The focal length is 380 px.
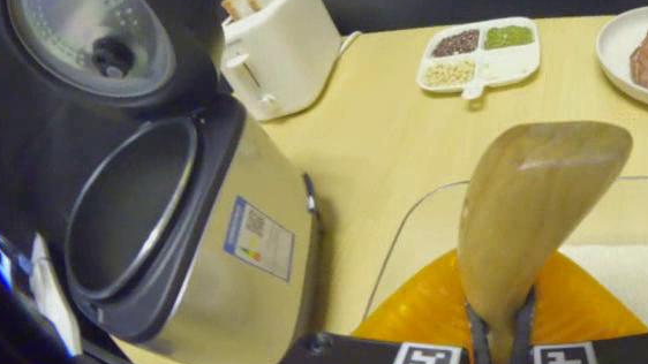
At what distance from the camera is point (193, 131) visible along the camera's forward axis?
0.271 meters

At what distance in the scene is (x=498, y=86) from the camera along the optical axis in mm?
376

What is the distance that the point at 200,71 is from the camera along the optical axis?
9.90 inches

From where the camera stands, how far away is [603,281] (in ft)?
0.646

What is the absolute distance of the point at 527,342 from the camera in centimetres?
7.7

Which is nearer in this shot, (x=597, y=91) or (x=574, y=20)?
(x=597, y=91)

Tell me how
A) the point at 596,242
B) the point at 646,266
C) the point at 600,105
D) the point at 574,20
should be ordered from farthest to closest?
the point at 574,20 → the point at 600,105 → the point at 596,242 → the point at 646,266

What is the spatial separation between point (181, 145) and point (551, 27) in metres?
0.488

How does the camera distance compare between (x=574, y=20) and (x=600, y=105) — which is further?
(x=574, y=20)

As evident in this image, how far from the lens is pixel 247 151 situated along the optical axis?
10.62 inches

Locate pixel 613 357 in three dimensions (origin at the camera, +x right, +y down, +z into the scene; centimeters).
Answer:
(5.3, 4.9, 5.4)

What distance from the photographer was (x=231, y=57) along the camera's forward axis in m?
0.460

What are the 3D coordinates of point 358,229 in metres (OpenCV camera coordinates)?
(0.030, 0.052, 0.356)

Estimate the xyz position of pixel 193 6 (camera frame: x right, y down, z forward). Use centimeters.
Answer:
(-9.4, -11.0, 20.1)

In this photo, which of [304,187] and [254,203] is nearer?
[254,203]

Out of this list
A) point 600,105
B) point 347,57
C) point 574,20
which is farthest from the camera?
point 347,57

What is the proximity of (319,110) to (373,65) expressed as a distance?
0.388ft

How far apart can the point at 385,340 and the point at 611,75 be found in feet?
1.179

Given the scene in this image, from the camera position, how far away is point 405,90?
45.9cm

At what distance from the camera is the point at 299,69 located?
1.590ft

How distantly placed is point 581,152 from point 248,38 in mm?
446

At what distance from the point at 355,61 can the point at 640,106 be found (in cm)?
43.7

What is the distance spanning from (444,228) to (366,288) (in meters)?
0.092
